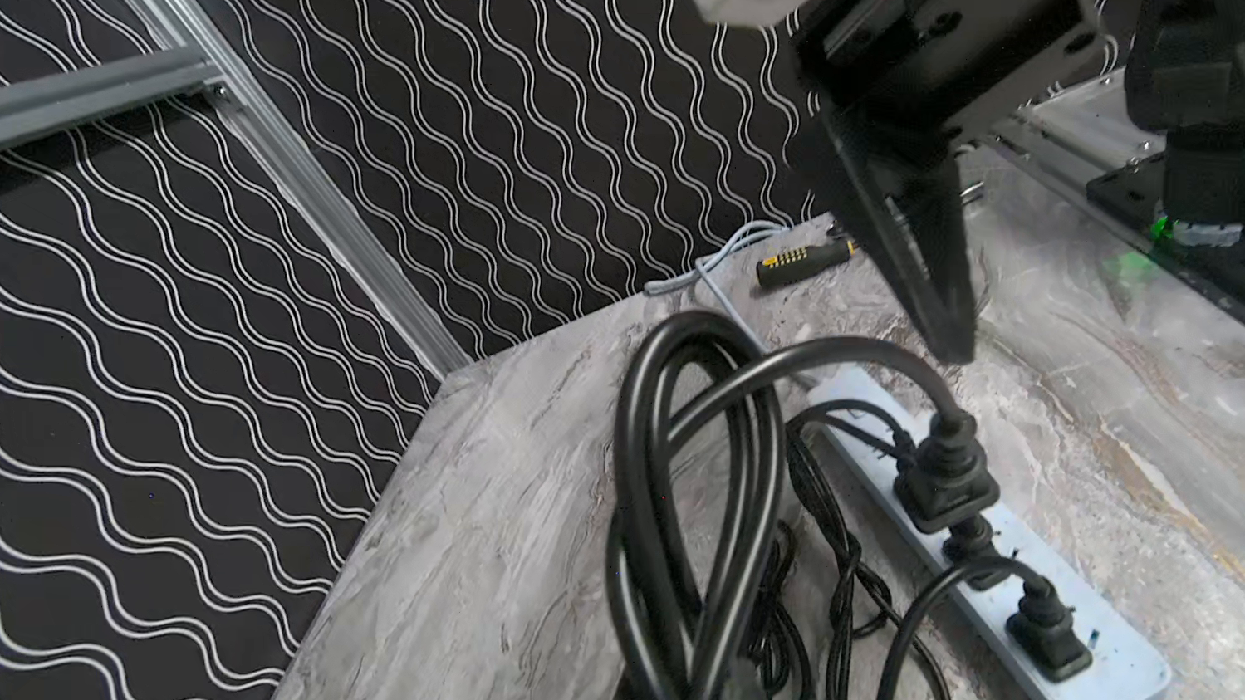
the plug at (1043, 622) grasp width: 1.0 inches
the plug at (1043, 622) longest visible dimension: 1.4 inches
